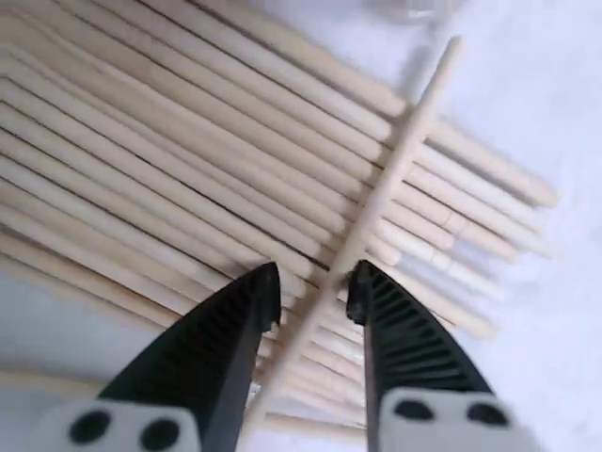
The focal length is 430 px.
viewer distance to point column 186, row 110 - 12 cm
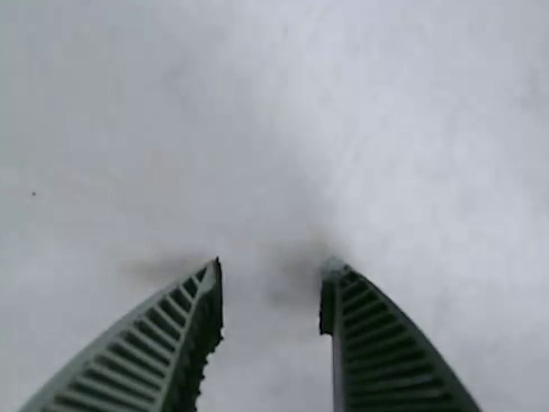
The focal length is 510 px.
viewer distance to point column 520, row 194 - 13 cm
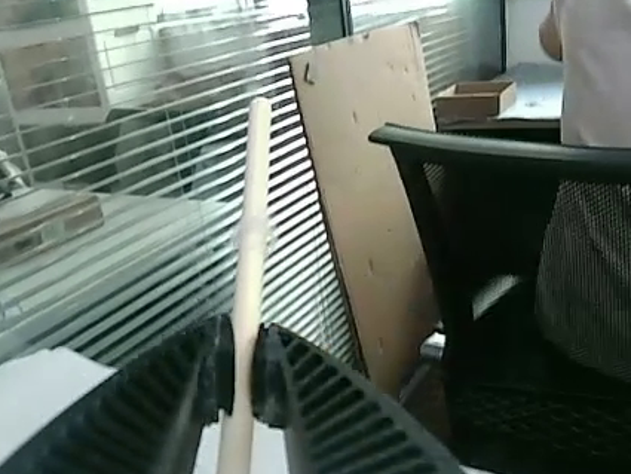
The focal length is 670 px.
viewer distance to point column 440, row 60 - 129 cm
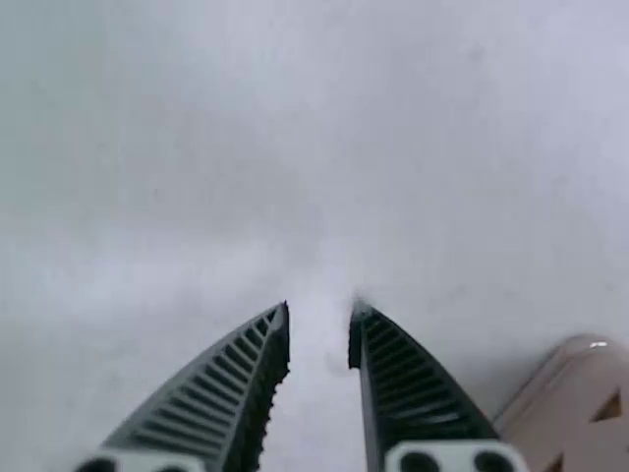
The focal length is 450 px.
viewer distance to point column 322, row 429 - 15 cm
